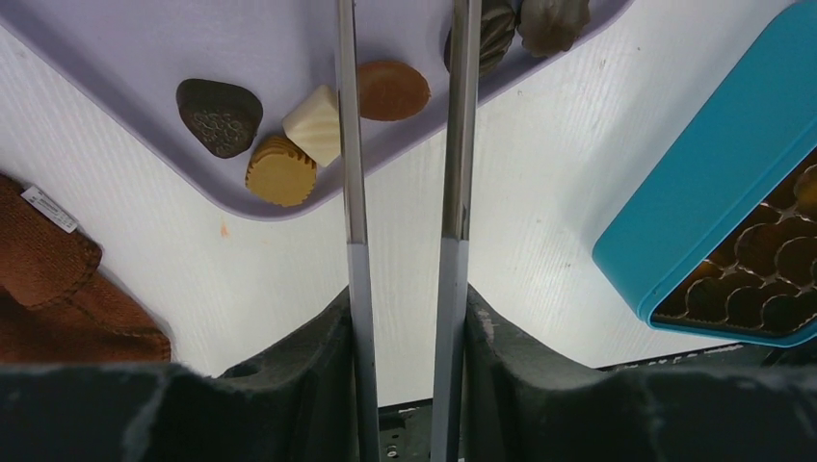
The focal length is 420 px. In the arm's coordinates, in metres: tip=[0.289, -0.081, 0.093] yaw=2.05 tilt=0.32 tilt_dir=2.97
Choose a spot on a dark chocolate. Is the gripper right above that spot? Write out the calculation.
Dark chocolate: at (220, 108)
Where the gripper would land: (378, 173)
Error right in the image ≈ -0.063 m
Error up in the image ≈ 0.046 m
Image right, in the arm's axes = (cos(yaw), sin(yaw)) = (cos(2.05), sin(2.05)) = (-0.461, 0.887)
Image up, in the arm's axes = (-sin(yaw), cos(yaw)) = (-0.887, -0.461)
Move = error right × image right + error up × image up = -0.063 × (-0.461, 0.887) + 0.046 × (-0.887, -0.461) = (-0.012, -0.077) m
Target = tip + move = (0.289, -0.081) + (-0.012, -0.077) = (0.277, -0.158) m
Distance to move = √((-0.012)² + (-0.077)²) = 0.078 m
Lined up (within 0.02 m)? 0.078 ≥ 0.02, so no
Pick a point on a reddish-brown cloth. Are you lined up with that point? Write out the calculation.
Reddish-brown cloth: at (72, 321)
Where the gripper would land: (378, 173)
Error right in the image ≈ -0.172 m
Error up in the image ≈ -0.067 m
Image right, in the arm's axes = (cos(yaw), sin(yaw)) = (cos(2.05), sin(2.05)) = (-0.461, 0.887)
Image up, in the arm's axes = (-sin(yaw), cos(yaw)) = (-0.887, -0.461)
Move = error right × image right + error up × image up = -0.172 × (-0.461, 0.887) + (-0.067) × (-0.887, -0.461) = (0.139, -0.122) m
Target = tip + move = (0.289, -0.081) + (0.139, -0.122) = (0.428, -0.203) m
Distance to move = √(0.139² + (-0.122)²) = 0.185 m
Lined up (within 0.02 m)? 0.185 ≥ 0.02, so no
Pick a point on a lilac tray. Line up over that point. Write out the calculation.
Lilac tray: at (126, 47)
Where the gripper would land: (378, 173)
Error right in the image ≈ -0.093 m
Error up in the image ≈ 0.068 m
Image right, in the arm's axes = (cos(yaw), sin(yaw)) = (cos(2.05), sin(2.05)) = (-0.461, 0.887)
Image up, in the arm's axes = (-sin(yaw), cos(yaw)) = (-0.887, -0.461)
Move = error right × image right + error up × image up = -0.093 × (-0.461, 0.887) + 0.068 × (-0.887, -0.461) = (-0.017, -0.114) m
Target = tip + move = (0.289, -0.081) + (-0.017, -0.114) = (0.272, -0.195) m
Distance to move = √((-0.017)² + (-0.114)²) = 0.115 m
Lined up before moving (within 0.02 m)? 0.115 ≥ 0.02, so no
